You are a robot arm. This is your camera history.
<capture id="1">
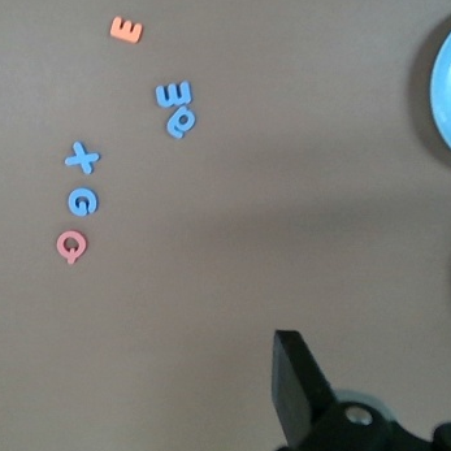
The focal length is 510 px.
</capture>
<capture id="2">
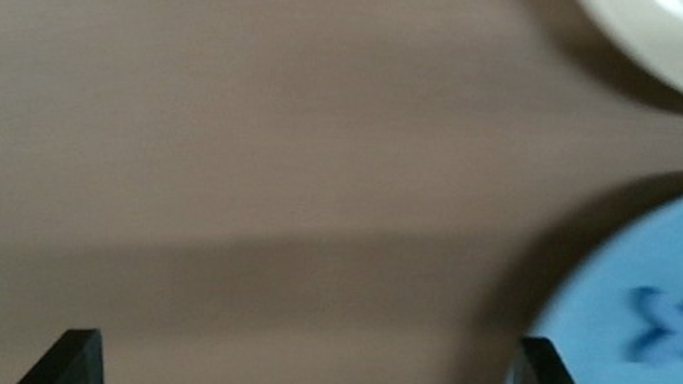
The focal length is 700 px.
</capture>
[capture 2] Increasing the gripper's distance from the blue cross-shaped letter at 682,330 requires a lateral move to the left.
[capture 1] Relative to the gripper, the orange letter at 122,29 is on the left.
